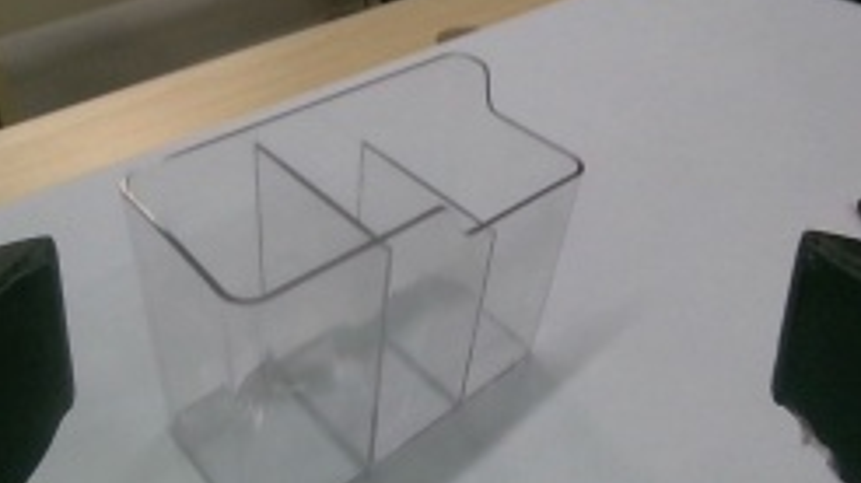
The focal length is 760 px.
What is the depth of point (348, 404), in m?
0.209
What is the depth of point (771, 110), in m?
0.433
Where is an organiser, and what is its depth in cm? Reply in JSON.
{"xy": [358, 281], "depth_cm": 18.2}
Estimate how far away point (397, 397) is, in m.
0.226
